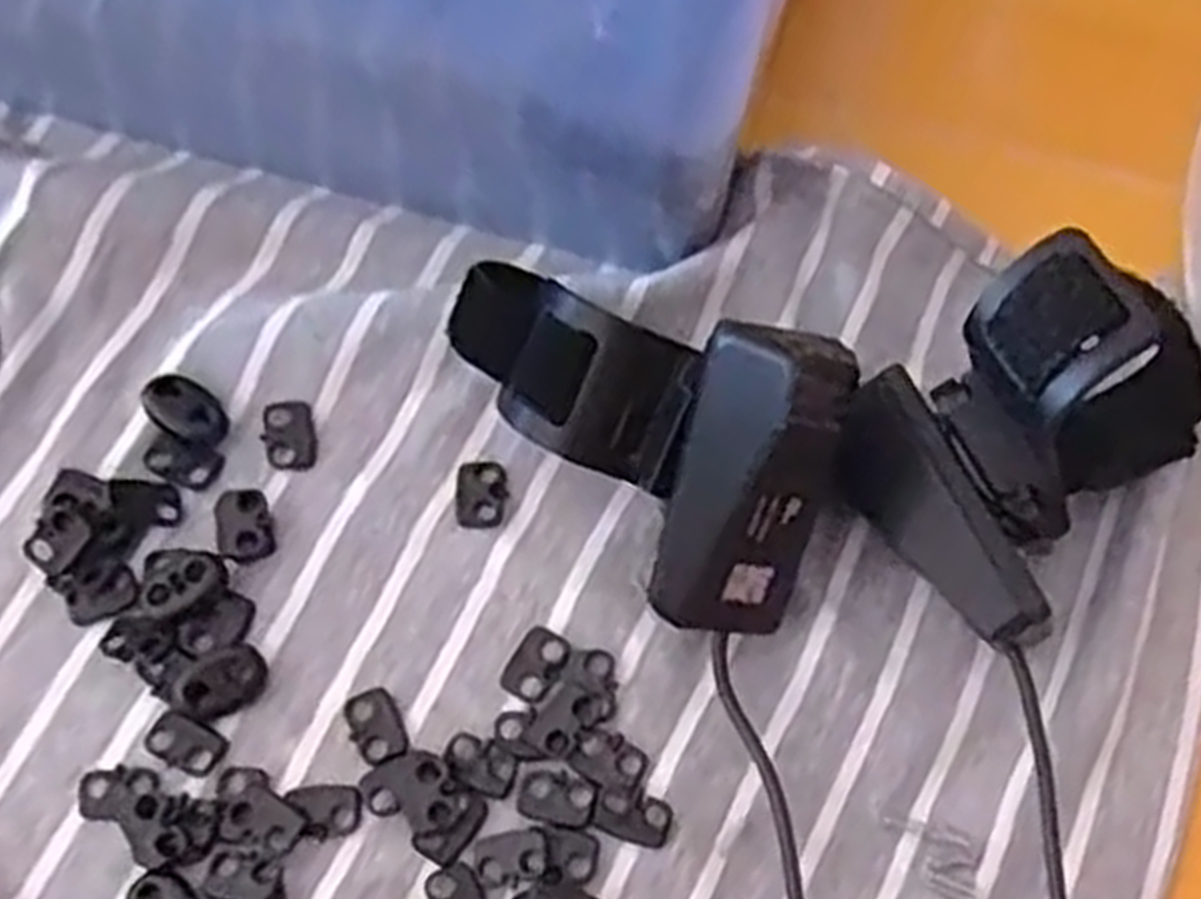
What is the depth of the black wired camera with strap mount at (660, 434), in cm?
29.8
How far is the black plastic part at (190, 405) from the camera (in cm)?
32.8
